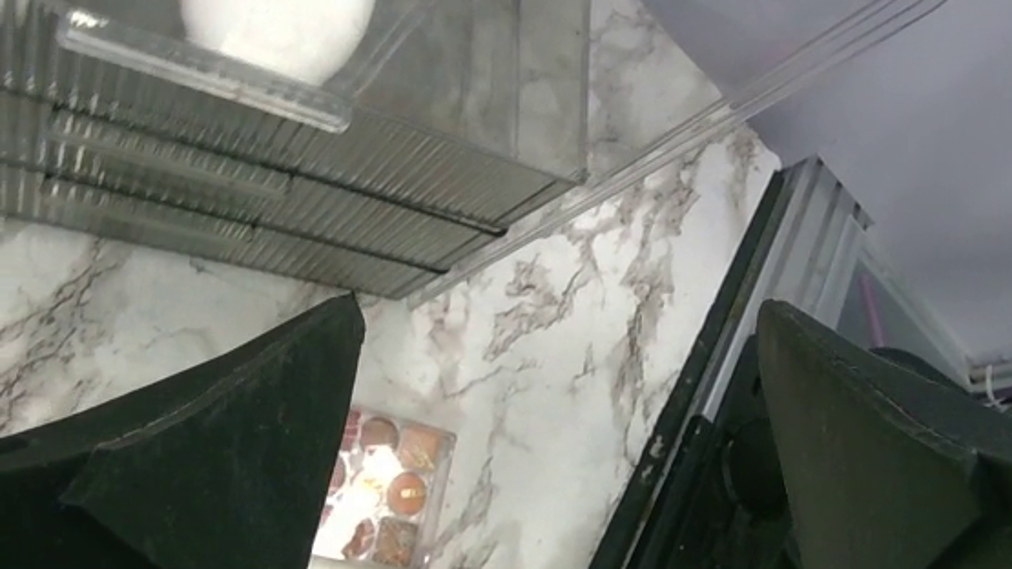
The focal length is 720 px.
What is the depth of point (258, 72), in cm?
19.7
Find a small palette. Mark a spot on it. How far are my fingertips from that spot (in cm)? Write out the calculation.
Where the fingertips would meet: pixel (557, 316), depth ≈ 14.9 cm
Small palette: pixel (387, 486), depth ≈ 32.6 cm
Ahead = object depth - fingertip depth = 32.6 - 14.9 = 17.7 cm
Right of the fingertips ≈ -8.6 cm
Down from the fingertips ≈ 10.0 cm
Total distance = √(ahead² + right² + down²) = √(17.7² + (-8.6)² + 10.0²) = 22.1 cm
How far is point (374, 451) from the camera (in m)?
0.329
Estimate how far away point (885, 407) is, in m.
0.088
